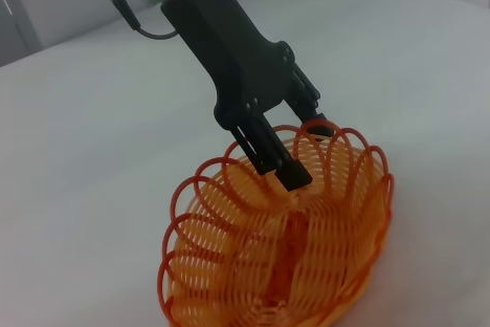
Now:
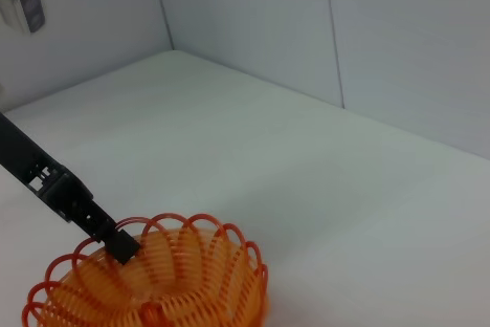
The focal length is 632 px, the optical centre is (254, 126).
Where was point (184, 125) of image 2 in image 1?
[314, 26]
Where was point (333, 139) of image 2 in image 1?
[481, 41]
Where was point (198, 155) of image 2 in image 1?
[331, 56]
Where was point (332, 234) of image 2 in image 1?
[484, 137]
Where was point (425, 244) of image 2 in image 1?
out of view
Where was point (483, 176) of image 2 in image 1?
out of view
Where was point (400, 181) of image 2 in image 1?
out of view
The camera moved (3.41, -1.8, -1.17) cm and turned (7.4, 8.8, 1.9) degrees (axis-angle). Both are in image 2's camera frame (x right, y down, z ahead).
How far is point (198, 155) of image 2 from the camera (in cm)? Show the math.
Match in image 1: (331, 56)
Lens distortion: small
Without the rotation = (331, 56) rotated by (-7.4, -8.8, -1.9) degrees = (232, 137)
Parallax in x = 232 − 198 = 34 px
Pixels from centre = 232 − 254 = -22 px
Depth = (focal length × move right − pixels from centre × move ahead) ÷ parallax = (632 × 3.41 − (-22) × (-1.17)) ÷ 34 = (2155.12 − 25.74) ÷ 34 = 2129.38 ÷ 34 = 62.6 cm
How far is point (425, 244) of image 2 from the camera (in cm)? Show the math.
Match in image 1: out of view, so can't triangulate
Estimated depth ≈ 44.5 cm
